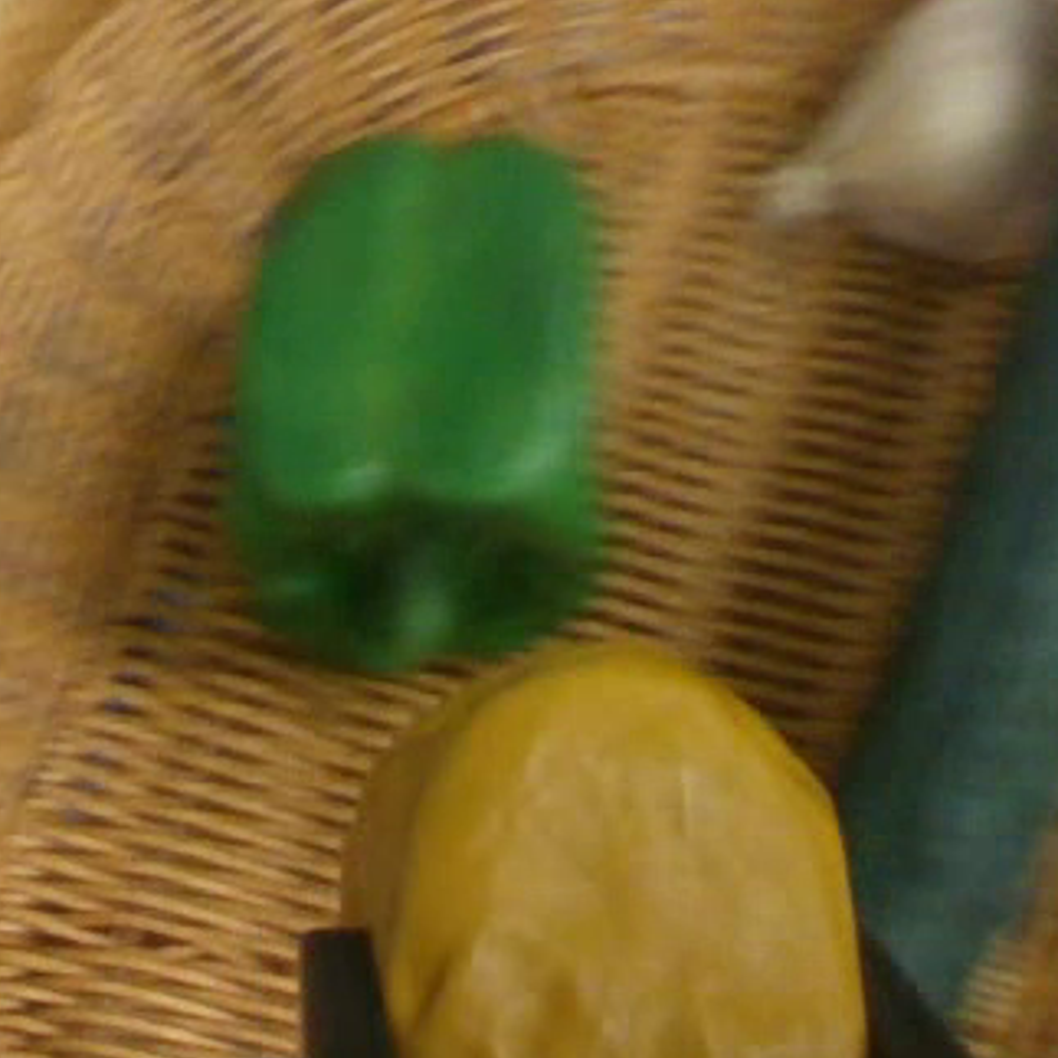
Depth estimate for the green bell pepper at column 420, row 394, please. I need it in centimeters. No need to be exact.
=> roughly 31cm
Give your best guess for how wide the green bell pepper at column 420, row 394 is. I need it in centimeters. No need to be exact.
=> roughly 6cm
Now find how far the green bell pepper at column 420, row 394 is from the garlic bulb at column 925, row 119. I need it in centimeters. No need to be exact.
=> roughly 11cm
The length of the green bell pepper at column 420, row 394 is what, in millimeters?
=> roughly 89mm
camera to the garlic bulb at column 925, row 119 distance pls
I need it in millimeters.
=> roughly 345mm
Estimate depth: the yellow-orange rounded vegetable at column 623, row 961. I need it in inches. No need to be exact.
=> roughly 6in
